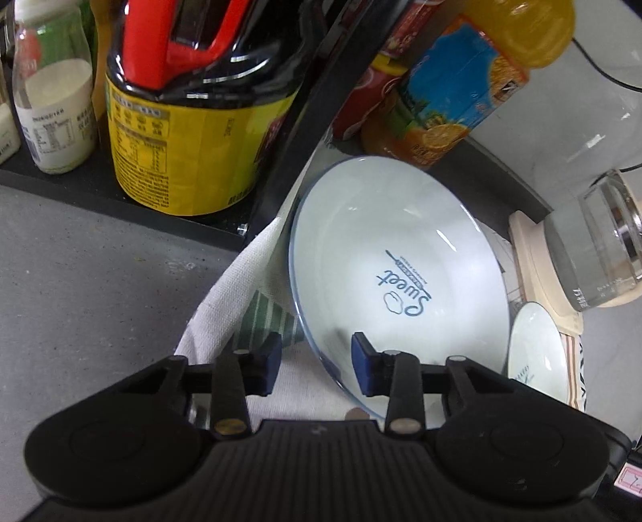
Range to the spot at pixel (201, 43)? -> approximately 3.2 in
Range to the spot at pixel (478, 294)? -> approximately 9.5 in
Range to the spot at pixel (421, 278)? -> approximately 9.6 in
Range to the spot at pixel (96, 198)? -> approximately 5.6 in
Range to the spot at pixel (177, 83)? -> approximately 3.4 in
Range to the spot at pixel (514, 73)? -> approximately 6.0 in
